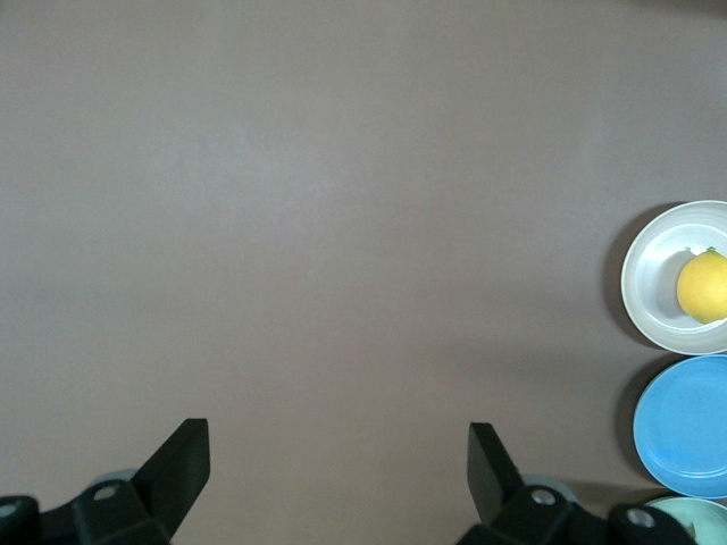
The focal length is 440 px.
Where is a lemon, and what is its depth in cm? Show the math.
Position in the image: (702, 277)
Endpoints: (702, 253), (702, 323)
Span in the image = 323 − 253 = 70 px
Real span ≈ 8.6 cm
Depth = focal length × real span / span in the image = 440 × 8.6 / 70 = 54.1 cm
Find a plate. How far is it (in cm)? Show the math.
Position in the image: (679, 417)
Endpoints: (679, 362), (679, 493)
Span in the image = 493 − 362 = 131 px
Real span ≈ 18.1 cm
Depth = focal length × real span / span in the image = 440 × 18.1 / 131 = 60.8 cm
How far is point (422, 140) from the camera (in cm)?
58.6
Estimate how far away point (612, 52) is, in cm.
55.9
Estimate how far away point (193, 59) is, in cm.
59.4
